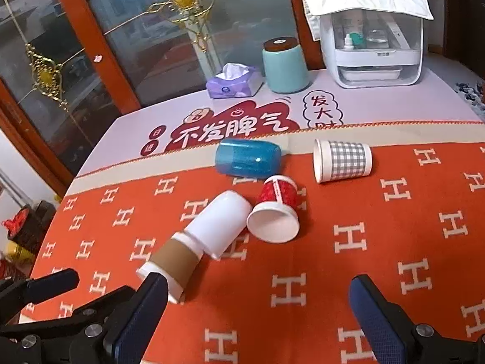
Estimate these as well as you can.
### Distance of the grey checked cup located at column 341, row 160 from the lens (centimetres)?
Roughly 37.9 centimetres.

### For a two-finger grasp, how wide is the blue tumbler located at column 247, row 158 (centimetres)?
7.0 centimetres, roughly.

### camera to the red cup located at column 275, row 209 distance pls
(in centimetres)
33.3 centimetres, roughly.

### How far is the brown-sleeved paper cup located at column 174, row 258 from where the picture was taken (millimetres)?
Around 343 millimetres.

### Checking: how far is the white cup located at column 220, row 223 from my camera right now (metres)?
Around 0.367 metres.

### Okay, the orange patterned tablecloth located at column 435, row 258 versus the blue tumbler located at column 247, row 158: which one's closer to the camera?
The orange patterned tablecloth is closer.

